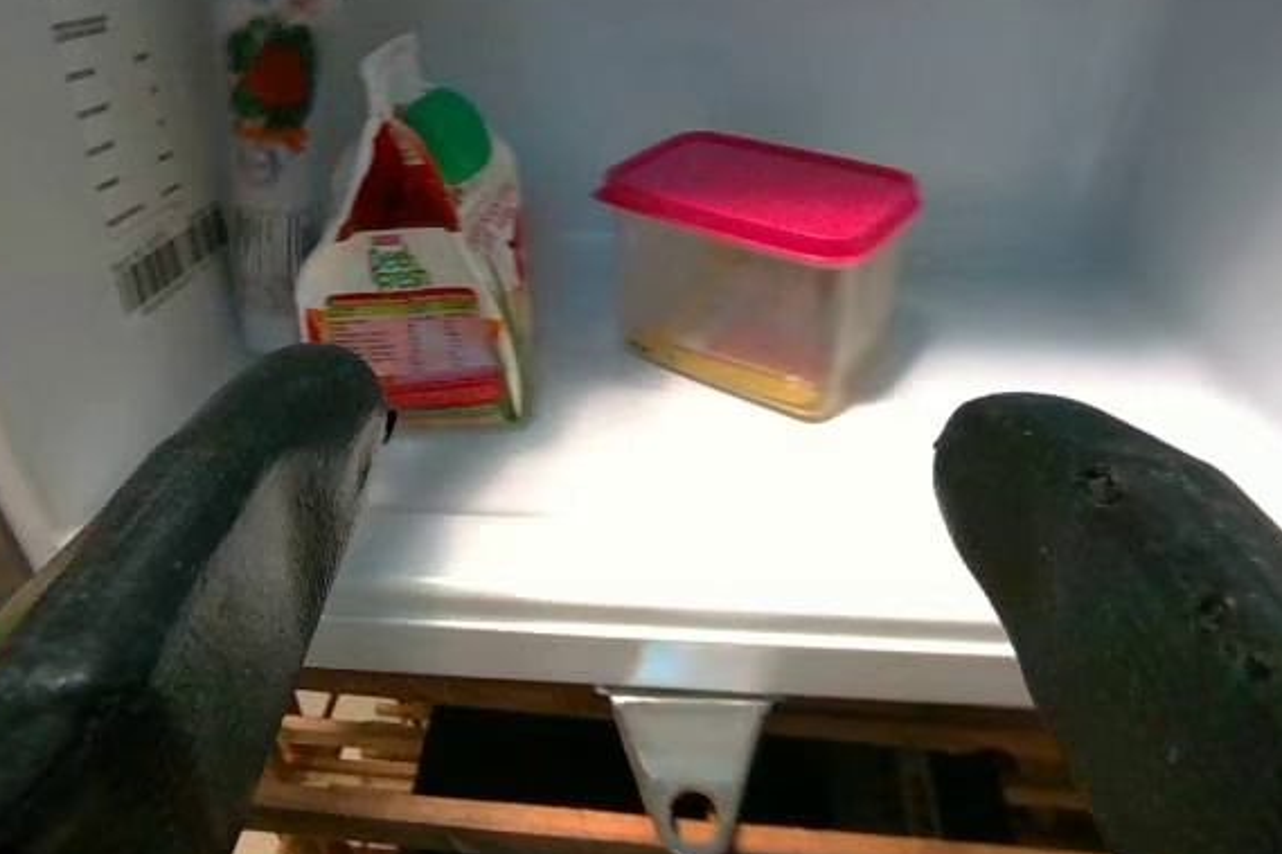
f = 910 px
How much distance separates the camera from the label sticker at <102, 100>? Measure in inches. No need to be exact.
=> Approximately 10 in.
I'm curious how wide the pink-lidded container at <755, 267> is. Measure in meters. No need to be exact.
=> Something like 0.09 m.
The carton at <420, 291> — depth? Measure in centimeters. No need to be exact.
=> Around 28 cm.
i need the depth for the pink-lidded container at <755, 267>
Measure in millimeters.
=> Estimated at 276 mm.
